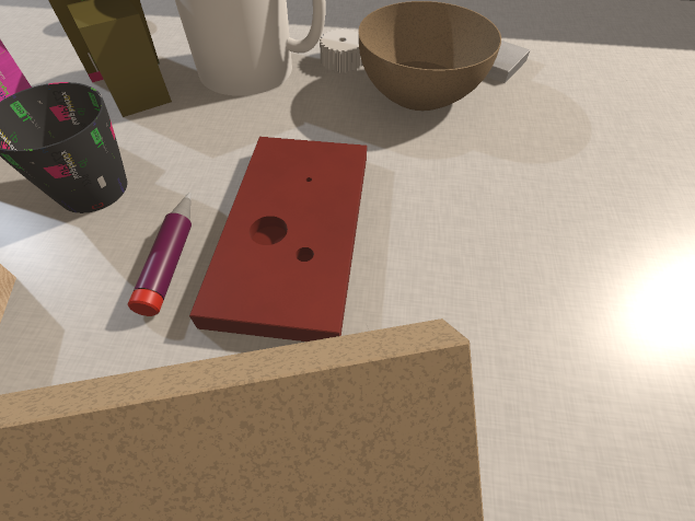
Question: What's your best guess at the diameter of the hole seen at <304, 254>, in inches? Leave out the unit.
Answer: 0.4

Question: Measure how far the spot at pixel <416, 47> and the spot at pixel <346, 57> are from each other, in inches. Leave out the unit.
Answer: 2.5

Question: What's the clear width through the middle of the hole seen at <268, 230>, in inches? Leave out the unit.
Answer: 0.9

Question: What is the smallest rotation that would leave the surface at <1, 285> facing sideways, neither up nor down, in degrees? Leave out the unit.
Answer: 0

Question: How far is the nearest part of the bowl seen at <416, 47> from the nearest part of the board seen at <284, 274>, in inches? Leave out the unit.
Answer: 2.1

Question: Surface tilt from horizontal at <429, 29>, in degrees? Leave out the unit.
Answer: 70

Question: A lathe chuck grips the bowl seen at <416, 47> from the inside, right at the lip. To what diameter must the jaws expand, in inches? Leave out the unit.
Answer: 4.2

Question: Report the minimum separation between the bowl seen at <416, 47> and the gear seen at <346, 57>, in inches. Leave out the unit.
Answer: 0.6

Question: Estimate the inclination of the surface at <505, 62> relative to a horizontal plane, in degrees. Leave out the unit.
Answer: 0

